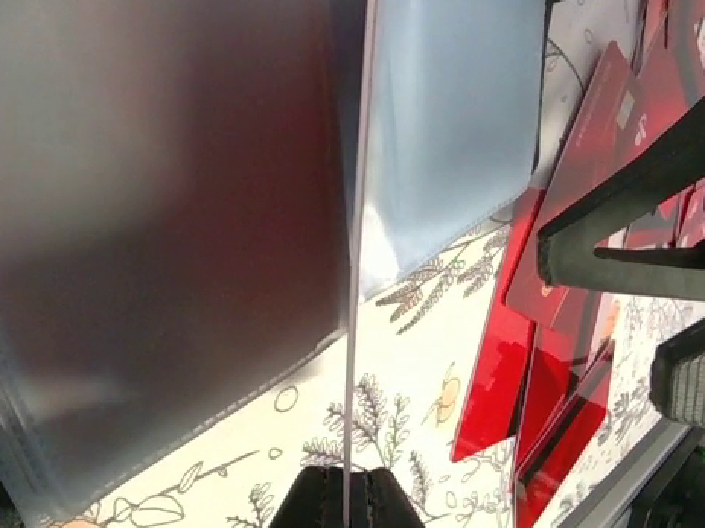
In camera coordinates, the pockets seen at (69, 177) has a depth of 7.8 centimeters.
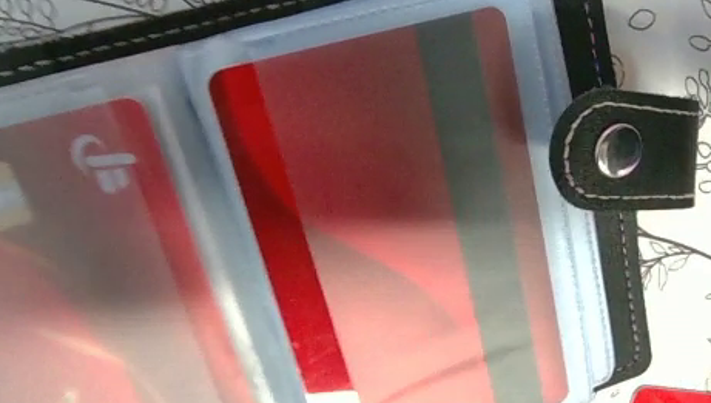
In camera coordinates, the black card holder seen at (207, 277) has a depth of 12.7 centimeters.
